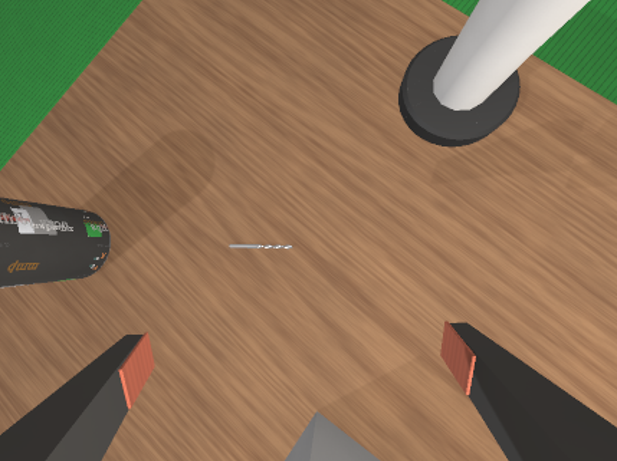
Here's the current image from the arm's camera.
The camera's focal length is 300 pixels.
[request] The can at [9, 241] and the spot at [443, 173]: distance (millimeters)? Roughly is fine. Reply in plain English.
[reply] My estimate is 323 millimetres.
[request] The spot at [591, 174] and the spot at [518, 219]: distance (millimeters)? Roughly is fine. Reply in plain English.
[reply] My estimate is 66 millimetres.
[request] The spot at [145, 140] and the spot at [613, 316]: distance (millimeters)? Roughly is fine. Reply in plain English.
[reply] My estimate is 422 millimetres.
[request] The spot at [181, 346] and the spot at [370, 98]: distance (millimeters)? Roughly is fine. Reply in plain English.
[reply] My estimate is 280 millimetres.
